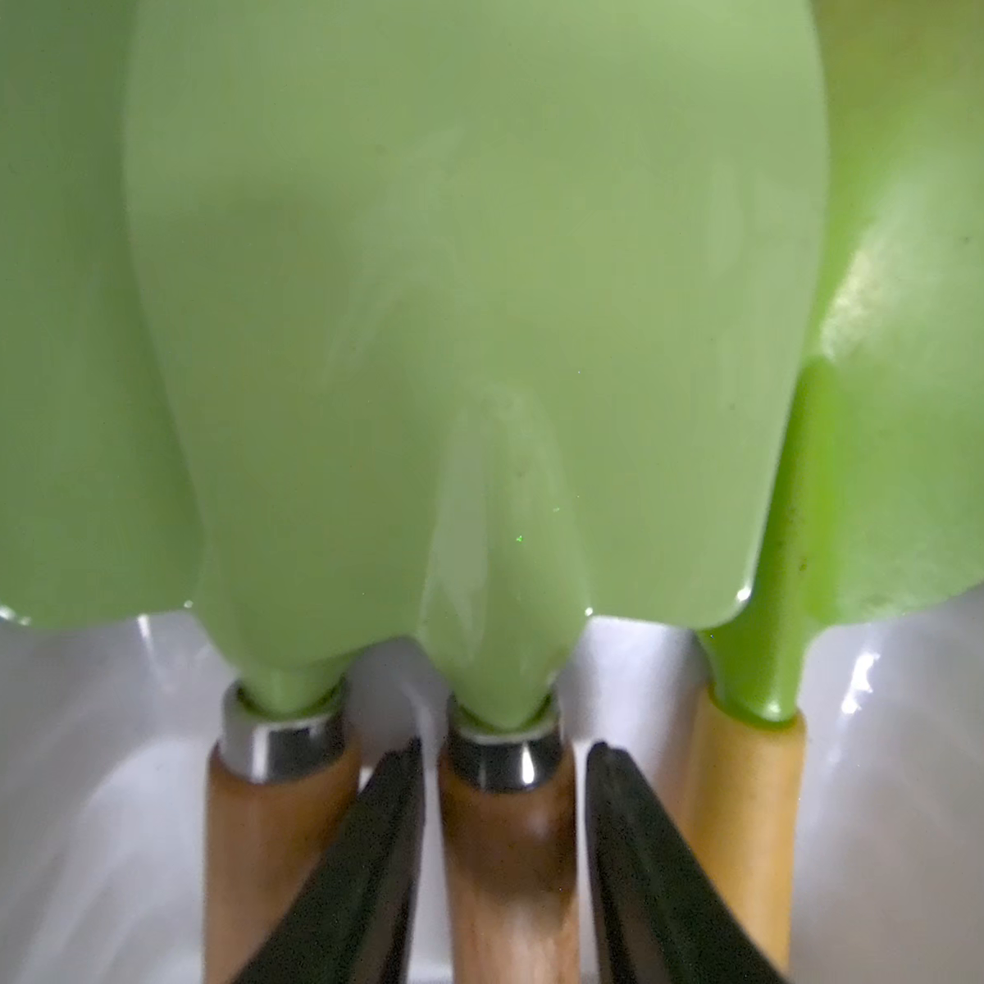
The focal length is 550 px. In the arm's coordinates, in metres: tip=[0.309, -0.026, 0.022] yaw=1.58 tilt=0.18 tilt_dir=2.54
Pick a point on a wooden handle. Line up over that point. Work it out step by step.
Wooden handle: pixel (510, 835)
Spot straight below the gripper: (494, 783)
Offset right in the picture ≈ 0.001 m
Offset up in the picture ≈ 0.008 m (as if seen from straight overhead; perspective puts the point's pixel below the landing spot)
Picture right, in the arm's axes = (cos(yaw), sin(yaw)) = (cos(1.58), sin(1.58)) = (-0.009, 1.000)
Picture up, in the arm's axes = (-sin(yaw), cos(yaw)) = (-1.000, -0.009)
Move = offset right × picture right + offset up × picture up = 0.001 × (-0.009, 1.000) + 0.008 × (-1.000, -0.009) = (-0.008, 0.001) m
Target = tip + move = (0.309, -0.026) + (-0.008, 0.001) = (0.301, -0.025) m
Distance to move = √((-0.008)² + 0.001²) = 0.008 m
Lined up before the move (within 0.02 m)? 0.008 < 0.02, so yes
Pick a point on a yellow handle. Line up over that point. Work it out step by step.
Yellow handle: pixel (745, 760)
Spot straight below the gripper: (494, 783)
Offset right in the picture ≈ 0.038 m
Offset up in the picture ≈ 0.012 m
Picture right, in the arm's axes = (cos(yaw), sin(yaw)) = (cos(1.58), sin(1.58)) = (-0.009, 1.000)
Picture up, in the arm's axes = (-sin(yaw), cos(yaw)) = (-1.000, -0.009)
Move = offset right × picture right + offset up × picture up = 0.038 × (-0.009, 1.000) + 0.012 × (-1.000, -0.009) = (-0.012, 0.038) m
Target = tip + move = (0.309, -0.026) + (-0.012, 0.038) = (0.297, 0.012) m
Distance to move = √((-0.012)² + 0.038²) = 0.040 m
Lined up before the move (within 0.02 m)? 0.040 ≥ 0.02, so no
